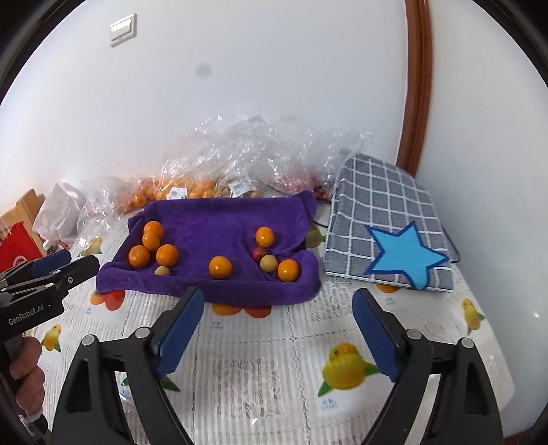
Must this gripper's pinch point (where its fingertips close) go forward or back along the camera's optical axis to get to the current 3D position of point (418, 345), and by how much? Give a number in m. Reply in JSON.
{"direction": "back", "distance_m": 0.069}

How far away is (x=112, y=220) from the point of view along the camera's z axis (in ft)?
1.322

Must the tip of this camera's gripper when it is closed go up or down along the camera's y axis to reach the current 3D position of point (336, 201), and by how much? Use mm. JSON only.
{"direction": "up", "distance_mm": 100}

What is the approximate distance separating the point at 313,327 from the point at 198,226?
28.9cm

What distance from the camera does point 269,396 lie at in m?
0.181

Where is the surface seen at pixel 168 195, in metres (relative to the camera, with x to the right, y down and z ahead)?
(-0.271, -0.092, 0.467)

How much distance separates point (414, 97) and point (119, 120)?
84.2 cm

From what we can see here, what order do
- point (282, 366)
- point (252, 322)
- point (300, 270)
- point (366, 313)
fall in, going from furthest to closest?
point (300, 270) > point (252, 322) > point (282, 366) > point (366, 313)

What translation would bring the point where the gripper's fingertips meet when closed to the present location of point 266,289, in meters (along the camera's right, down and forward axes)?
(-0.016, 0.035, 0.132)

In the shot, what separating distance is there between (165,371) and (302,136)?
1.310 ft

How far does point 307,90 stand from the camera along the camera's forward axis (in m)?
0.444

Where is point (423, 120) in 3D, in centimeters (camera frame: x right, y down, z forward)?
(41.6, -32.1, 43.0)

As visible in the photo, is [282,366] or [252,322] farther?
[252,322]

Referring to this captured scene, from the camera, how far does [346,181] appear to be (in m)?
0.404

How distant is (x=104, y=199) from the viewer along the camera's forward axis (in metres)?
0.386

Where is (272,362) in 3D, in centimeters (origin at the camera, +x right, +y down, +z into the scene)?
(-0.6, 15.3, 21.5)

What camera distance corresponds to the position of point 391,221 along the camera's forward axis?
36.5 cm

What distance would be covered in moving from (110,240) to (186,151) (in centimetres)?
28.9

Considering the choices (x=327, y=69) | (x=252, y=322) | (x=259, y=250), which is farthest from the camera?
(x=327, y=69)

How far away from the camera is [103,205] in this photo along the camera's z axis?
384 millimetres

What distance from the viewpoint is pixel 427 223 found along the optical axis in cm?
34.9

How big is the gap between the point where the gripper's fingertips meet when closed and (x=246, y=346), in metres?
0.150

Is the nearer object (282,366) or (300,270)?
(282,366)

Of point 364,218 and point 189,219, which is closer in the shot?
point 364,218

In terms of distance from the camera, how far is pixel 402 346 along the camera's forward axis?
0.062m

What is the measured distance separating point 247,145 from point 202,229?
222mm

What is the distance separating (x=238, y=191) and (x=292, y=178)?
12.0 centimetres
